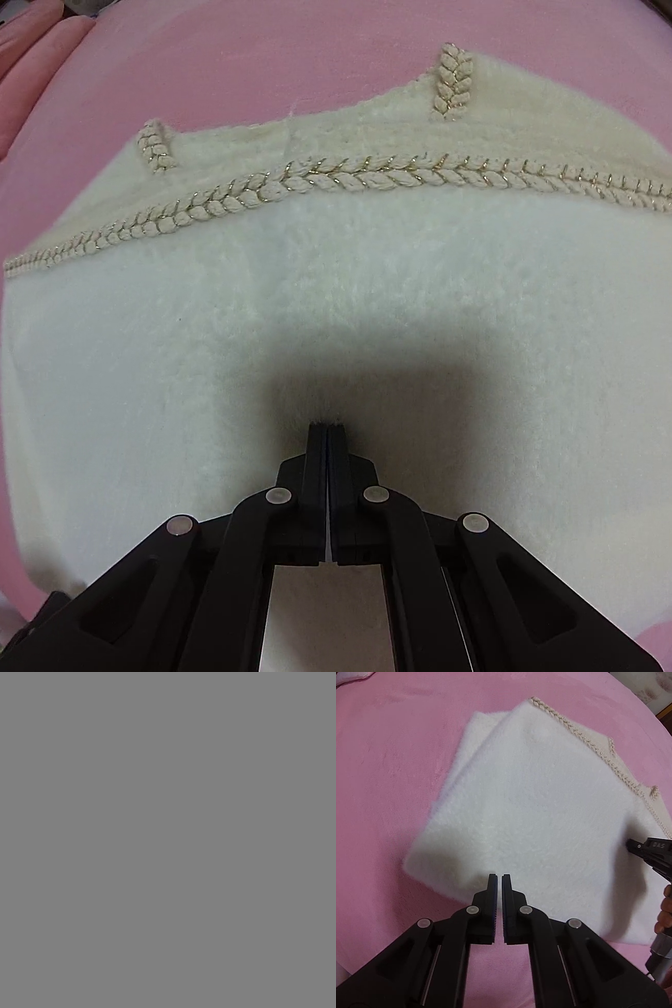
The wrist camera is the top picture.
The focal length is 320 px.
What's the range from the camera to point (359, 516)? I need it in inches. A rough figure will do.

approx. 3 in

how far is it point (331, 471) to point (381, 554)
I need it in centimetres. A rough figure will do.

approx. 3 cm

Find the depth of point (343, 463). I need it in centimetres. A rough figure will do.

approx. 9 cm

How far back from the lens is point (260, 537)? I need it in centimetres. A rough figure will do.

approx. 6 cm

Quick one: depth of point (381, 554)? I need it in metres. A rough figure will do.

approx. 0.06 m

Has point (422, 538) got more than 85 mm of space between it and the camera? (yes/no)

no

